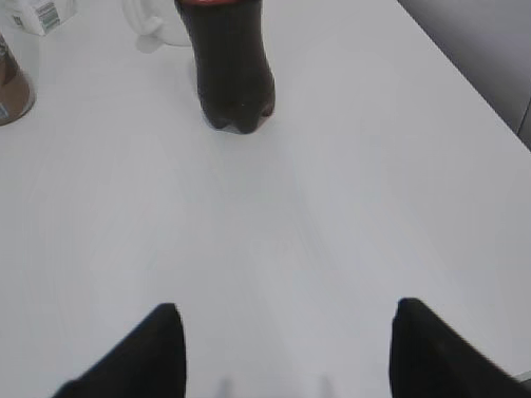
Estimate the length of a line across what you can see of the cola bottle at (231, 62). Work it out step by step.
Actual size ≈ 5.2 cm
Edge pixels: (197, 68), (266, 58)
Apparent size = √((266 - 197)² + (68 - 58)²) = 70 px
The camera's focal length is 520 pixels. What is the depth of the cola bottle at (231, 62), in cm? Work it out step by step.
Depth = focal length × actual size / apparent size = 520 × 5.2 / 70 = 38.6 cm
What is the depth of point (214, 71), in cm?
37.8
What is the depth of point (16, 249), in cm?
36.4
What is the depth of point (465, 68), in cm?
50.9
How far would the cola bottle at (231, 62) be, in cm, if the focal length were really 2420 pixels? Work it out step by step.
Depth = focal length × actual size / apparent size = 2420 × 5.2 / 70 = 179.8 cm
